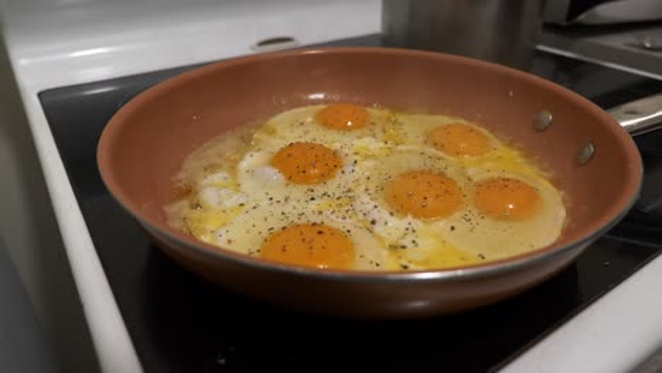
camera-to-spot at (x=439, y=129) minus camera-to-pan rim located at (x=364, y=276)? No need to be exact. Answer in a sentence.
It's 22 centimetres deeper.
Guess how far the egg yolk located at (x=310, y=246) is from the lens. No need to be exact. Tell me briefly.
About 45 centimetres from the camera.
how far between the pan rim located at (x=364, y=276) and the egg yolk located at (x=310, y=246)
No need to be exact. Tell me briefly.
~10 centimetres
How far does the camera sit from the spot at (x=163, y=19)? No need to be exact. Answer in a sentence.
That's 67 centimetres.
